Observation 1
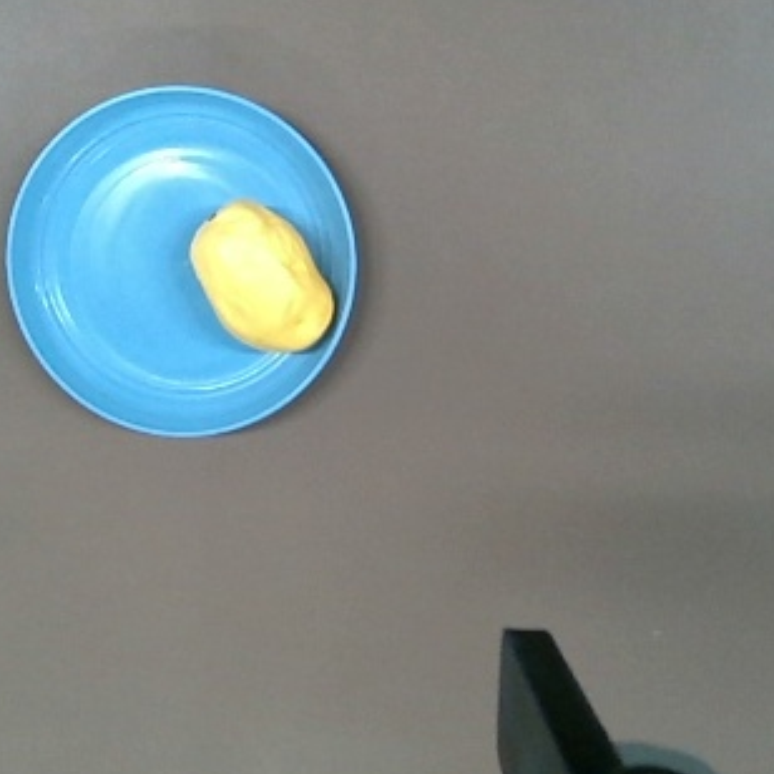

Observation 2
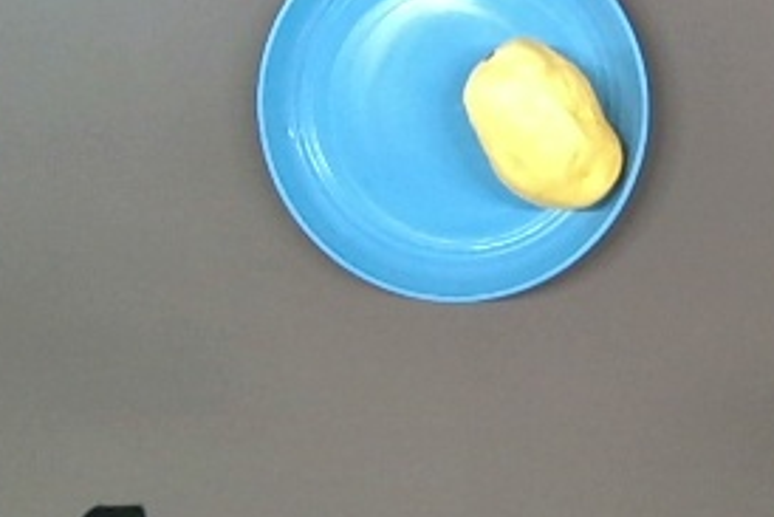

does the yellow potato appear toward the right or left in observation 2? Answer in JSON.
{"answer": "right"}
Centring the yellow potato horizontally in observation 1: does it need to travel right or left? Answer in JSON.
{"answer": "right"}
